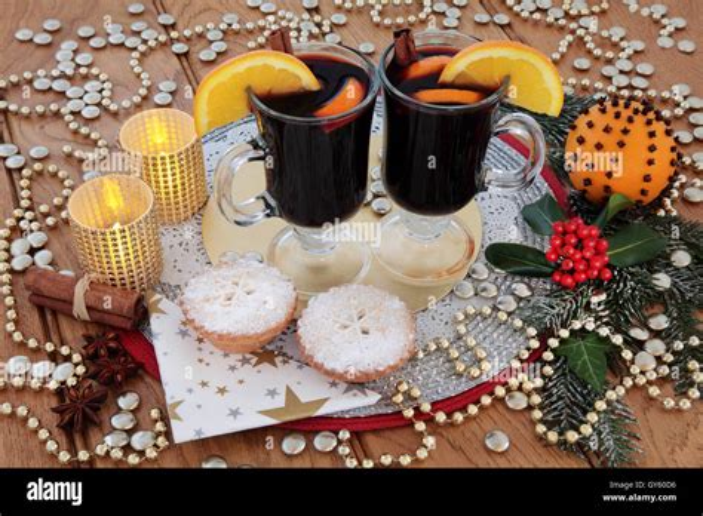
What's the length of the vector from the cinnamon stick seen at 92,295 to the white napkin with gold stars seen at 236,384 in cm?
=> A string stretched from the cinnamon stick seen at 92,295 to the white napkin with gold stars seen at 236,384 would measure 9.7 centimetres.
Quick check: the gold candle holder seen at 117,232 wider than 2.8 centimetres?
=> yes
How long do you think the glass mug of mulled wine seen at 310,168 is in cm?
=> Based on the photo, the length of the glass mug of mulled wine seen at 310,168 is estimated at 13.7 centimetres.
how long is the thing, the orange slice seen at 243,76
[cm]
=> Taking its longest dimension, the orange slice seen at 243,76 measures about 6.4 centimetres.
